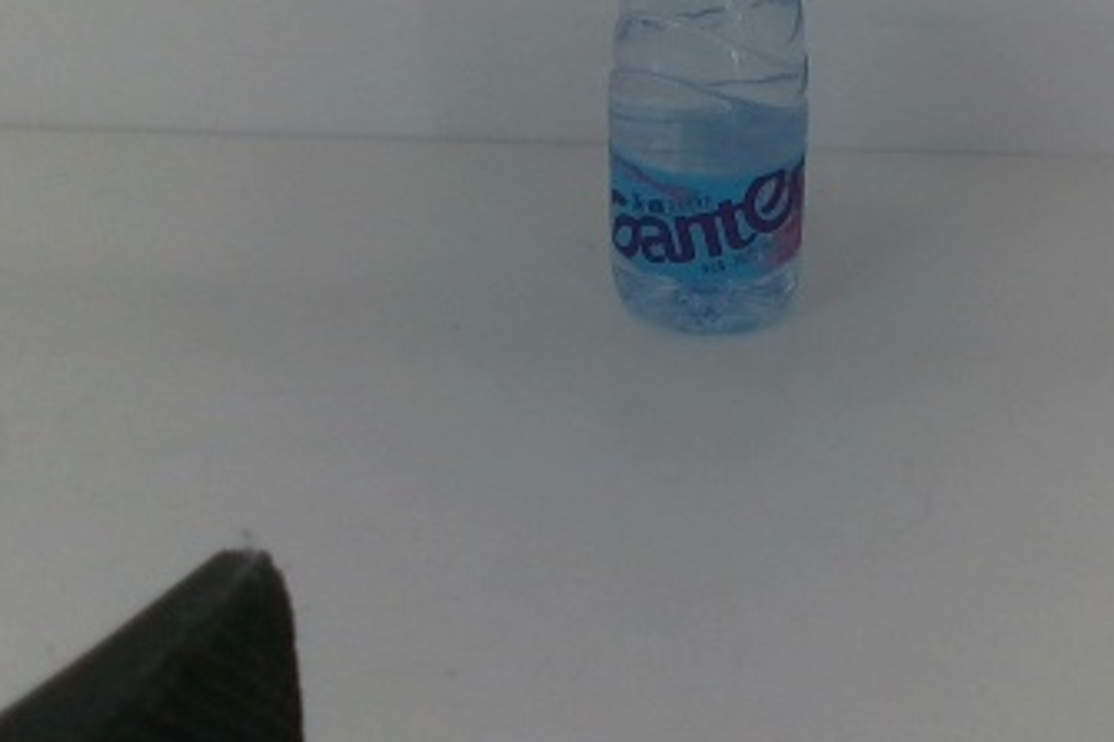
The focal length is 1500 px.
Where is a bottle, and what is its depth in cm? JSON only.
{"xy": [713, 68], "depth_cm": 47.4}
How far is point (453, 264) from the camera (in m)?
0.56
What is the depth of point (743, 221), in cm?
49.2
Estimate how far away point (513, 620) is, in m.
0.38
